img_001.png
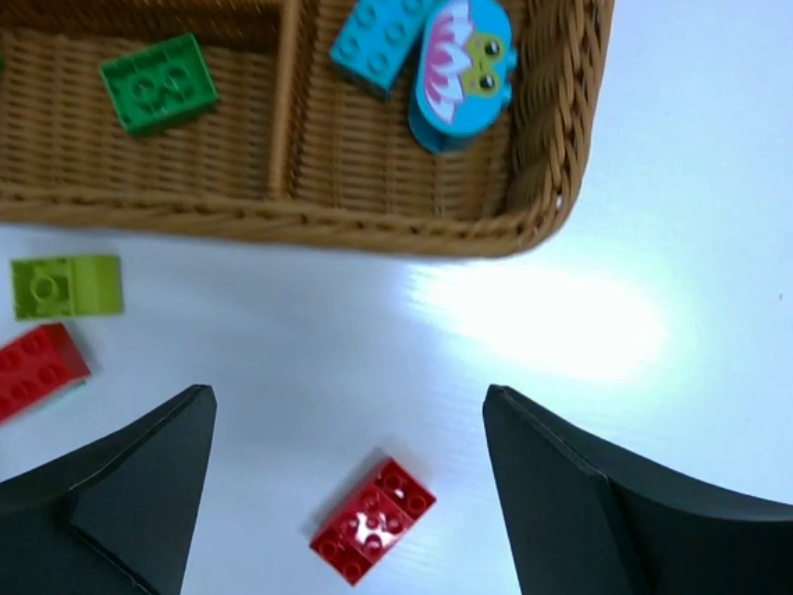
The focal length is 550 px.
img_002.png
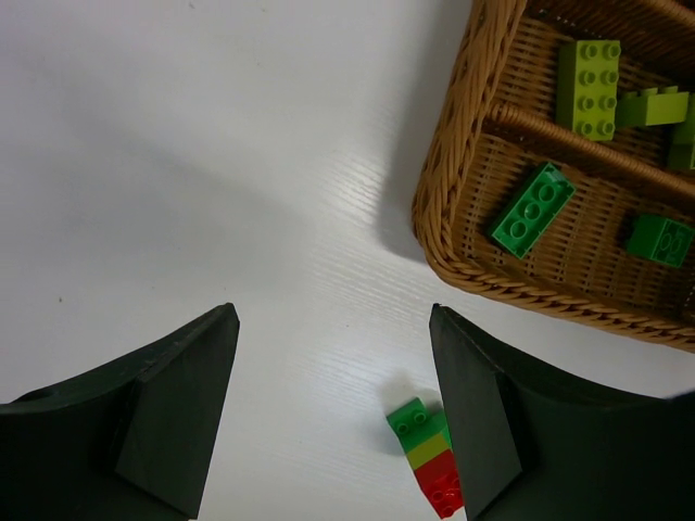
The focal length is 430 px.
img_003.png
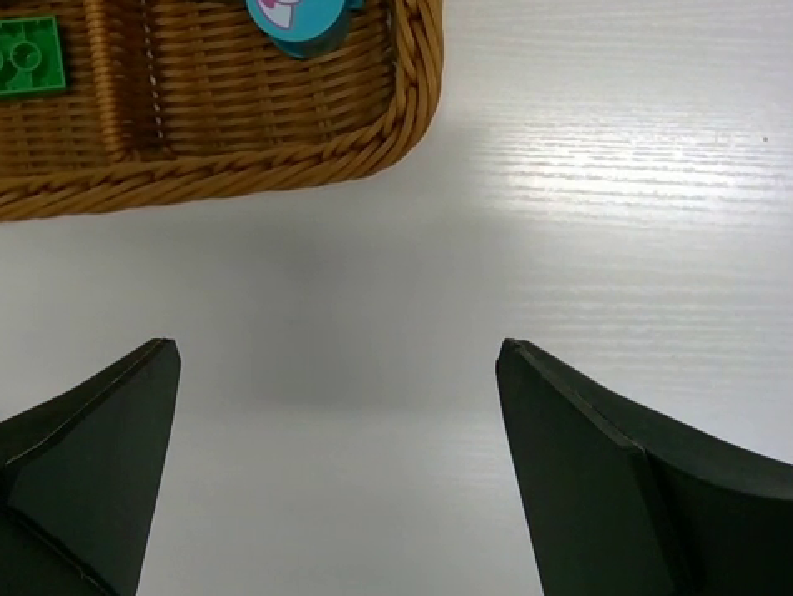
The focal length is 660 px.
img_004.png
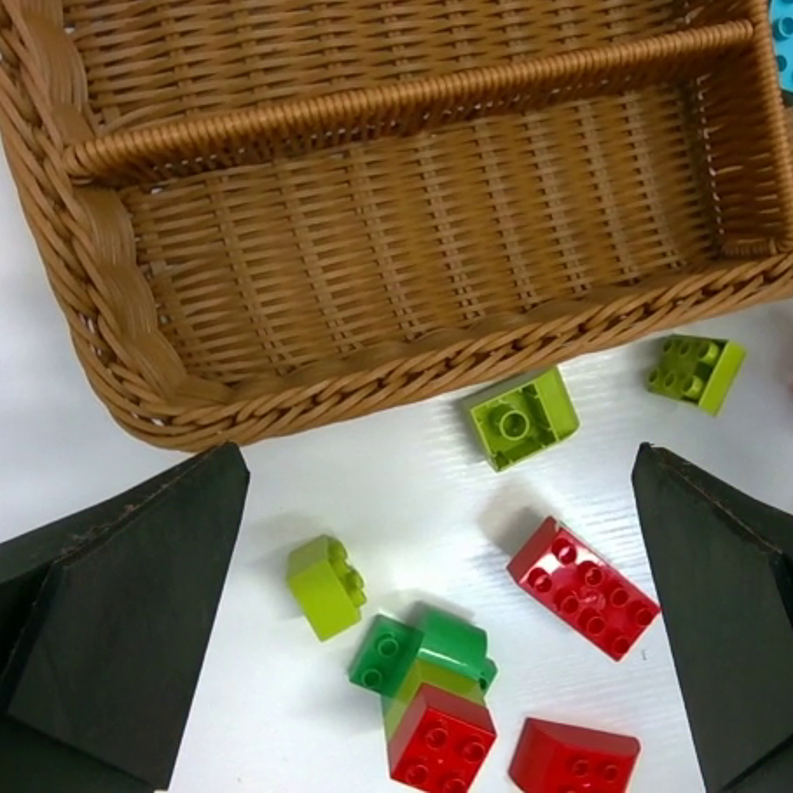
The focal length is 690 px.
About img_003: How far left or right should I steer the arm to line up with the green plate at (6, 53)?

Close to 15.1 cm left.

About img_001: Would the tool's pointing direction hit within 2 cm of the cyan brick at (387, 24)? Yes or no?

no

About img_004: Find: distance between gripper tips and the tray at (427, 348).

roughly 11.6 cm

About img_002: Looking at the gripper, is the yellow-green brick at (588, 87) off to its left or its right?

For the yellow-green brick at (588, 87), it's right.

